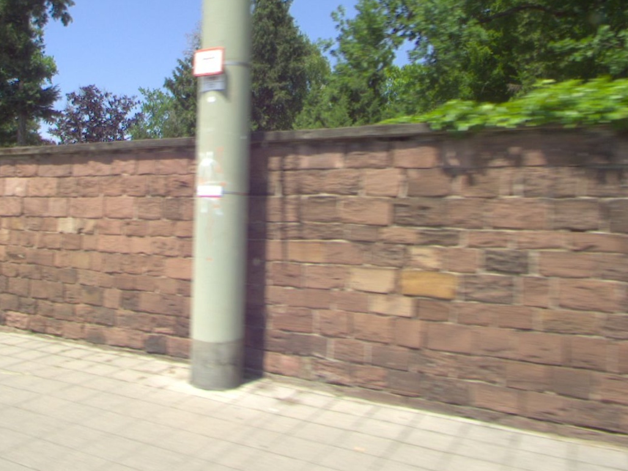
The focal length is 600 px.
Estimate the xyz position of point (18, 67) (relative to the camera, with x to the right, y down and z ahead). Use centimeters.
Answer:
(-728, -398, 1371)

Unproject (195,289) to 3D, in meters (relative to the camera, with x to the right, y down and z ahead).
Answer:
(-0.99, 0.44, 4.98)

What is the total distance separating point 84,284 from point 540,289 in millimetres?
4059

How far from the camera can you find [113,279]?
5.60 metres

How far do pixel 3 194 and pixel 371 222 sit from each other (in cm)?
424

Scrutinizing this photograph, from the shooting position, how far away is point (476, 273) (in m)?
4.32

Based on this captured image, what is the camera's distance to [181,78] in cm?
2411

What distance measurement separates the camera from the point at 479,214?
14.1 feet

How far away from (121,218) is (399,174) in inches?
106

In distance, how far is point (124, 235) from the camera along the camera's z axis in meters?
5.57

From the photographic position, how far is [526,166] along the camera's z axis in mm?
4210

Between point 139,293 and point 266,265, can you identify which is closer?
point 266,265

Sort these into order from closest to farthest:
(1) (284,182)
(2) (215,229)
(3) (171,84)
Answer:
(2) (215,229), (1) (284,182), (3) (171,84)

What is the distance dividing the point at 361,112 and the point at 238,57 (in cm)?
1696

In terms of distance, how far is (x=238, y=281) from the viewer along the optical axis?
15.1ft

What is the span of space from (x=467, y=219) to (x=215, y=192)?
5.93ft

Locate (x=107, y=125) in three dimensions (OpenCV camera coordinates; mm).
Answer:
(-20163, -10261, 55938)

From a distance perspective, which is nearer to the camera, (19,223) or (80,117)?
(19,223)

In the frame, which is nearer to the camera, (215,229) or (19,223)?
(215,229)

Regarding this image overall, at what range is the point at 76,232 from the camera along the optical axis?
230 inches

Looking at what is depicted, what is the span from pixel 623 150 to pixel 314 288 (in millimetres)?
2228

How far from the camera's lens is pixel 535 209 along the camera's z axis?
4197mm

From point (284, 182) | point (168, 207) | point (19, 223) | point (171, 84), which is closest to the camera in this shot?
point (284, 182)
